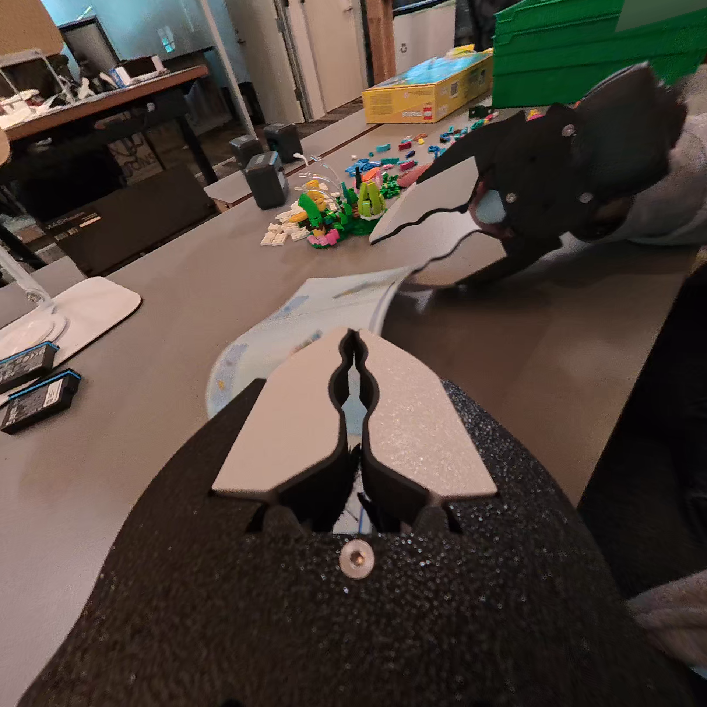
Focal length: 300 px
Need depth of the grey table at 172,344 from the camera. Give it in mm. It's 299 millimeters away.
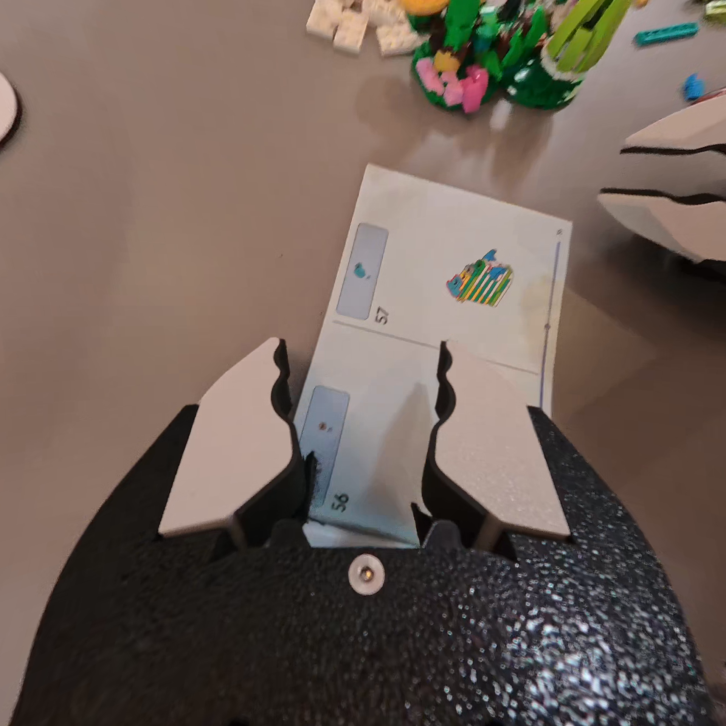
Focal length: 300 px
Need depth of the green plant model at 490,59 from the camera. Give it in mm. It's 175 millimeters away.
